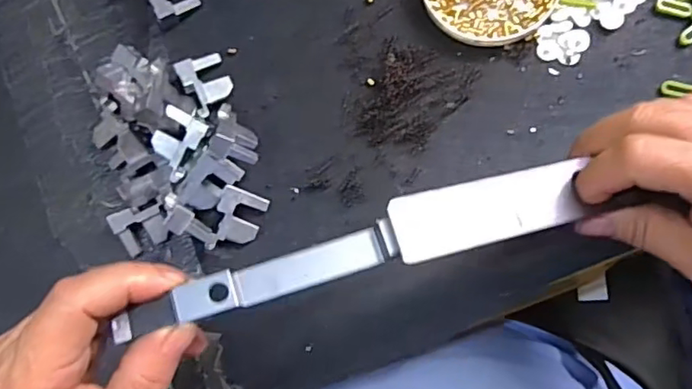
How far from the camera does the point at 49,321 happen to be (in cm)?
19.4

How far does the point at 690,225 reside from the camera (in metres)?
0.23

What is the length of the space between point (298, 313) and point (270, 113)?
11.5cm

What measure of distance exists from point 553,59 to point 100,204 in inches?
10.71

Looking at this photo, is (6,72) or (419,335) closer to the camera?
(419,335)

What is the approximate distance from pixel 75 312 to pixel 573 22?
0.28 m

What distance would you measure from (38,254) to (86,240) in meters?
0.03

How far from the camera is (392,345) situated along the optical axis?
0.31 m

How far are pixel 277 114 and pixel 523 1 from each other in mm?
151

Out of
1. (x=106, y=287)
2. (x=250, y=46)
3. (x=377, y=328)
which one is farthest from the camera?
(x=250, y=46)

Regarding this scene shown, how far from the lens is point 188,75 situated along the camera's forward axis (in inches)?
12.85

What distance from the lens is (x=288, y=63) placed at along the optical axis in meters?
0.34

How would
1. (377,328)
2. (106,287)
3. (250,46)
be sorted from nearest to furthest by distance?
1. (106,287)
2. (377,328)
3. (250,46)

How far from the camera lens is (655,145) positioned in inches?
8.45

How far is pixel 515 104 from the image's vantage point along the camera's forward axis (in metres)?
0.32

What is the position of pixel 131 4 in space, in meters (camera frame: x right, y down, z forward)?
(-0.130, -0.115, 0.350)

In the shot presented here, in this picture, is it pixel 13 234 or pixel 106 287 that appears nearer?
pixel 106 287

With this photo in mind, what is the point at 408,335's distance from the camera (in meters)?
0.31

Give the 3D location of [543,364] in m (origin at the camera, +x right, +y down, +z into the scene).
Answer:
(0.127, 0.109, 0.371)

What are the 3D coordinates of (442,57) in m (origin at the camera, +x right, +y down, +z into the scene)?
(0.054, -0.076, 0.321)

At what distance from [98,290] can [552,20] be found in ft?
0.86

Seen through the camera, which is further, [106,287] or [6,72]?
[6,72]

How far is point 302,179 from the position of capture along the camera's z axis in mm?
325
